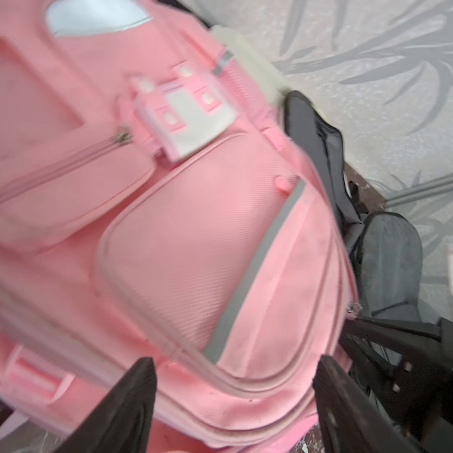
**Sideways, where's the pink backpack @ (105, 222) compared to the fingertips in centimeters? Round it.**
left: 8 centimetres

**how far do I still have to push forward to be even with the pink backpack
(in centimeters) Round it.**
8 centimetres

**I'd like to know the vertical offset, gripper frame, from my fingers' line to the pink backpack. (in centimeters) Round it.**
up: 2 centimetres

